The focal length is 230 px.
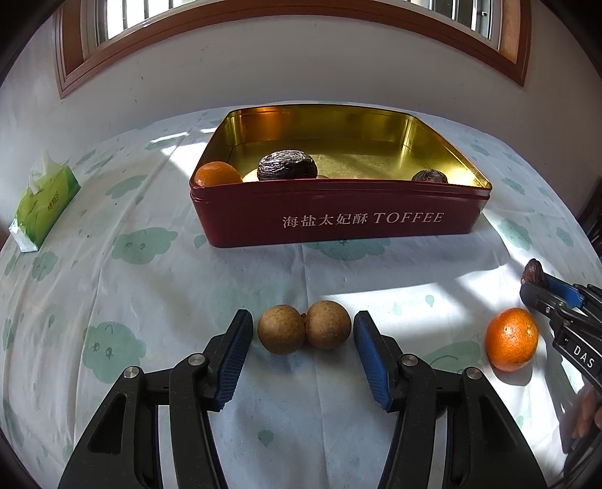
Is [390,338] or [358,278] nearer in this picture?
[390,338]

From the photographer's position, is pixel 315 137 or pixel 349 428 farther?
pixel 315 137

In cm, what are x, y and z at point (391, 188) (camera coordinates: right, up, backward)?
(5.4, 4.1, -13.1)

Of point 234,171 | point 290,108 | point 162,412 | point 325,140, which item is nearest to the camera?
point 162,412

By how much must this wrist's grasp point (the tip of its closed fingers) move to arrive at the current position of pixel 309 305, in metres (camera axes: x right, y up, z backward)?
(0.004, 0.005, -0.003)

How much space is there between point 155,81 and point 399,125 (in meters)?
0.609

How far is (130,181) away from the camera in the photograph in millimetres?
229

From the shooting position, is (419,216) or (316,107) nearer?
(419,216)

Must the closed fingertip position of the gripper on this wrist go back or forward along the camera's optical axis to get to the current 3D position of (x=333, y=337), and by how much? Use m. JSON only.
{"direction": "back", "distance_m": 0.026}

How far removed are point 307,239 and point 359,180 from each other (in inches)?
2.18

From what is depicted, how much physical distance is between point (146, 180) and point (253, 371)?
254 millimetres

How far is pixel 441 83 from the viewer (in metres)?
0.423

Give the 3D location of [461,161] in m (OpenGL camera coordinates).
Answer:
(0.157, 0.092, -0.176)

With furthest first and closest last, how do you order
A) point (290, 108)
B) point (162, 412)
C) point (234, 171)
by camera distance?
1. point (290, 108)
2. point (234, 171)
3. point (162, 412)

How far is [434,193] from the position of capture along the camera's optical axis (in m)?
0.136

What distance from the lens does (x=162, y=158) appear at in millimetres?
261

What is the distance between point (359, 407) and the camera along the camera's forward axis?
96mm

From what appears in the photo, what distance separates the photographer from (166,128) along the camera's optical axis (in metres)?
0.341

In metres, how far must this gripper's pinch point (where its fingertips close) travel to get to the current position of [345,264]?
0.045

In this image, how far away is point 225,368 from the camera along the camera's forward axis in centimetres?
7.6

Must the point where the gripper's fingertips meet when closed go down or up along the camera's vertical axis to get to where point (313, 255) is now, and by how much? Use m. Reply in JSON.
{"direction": "up", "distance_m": 0.034}

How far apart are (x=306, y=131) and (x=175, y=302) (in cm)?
24.6

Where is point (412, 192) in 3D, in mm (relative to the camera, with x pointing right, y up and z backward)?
(71, 40, -135)

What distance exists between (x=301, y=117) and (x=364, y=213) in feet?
0.591

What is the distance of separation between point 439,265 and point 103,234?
0.306 m

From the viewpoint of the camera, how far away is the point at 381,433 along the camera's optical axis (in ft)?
0.281

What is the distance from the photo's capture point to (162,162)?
0.253 metres
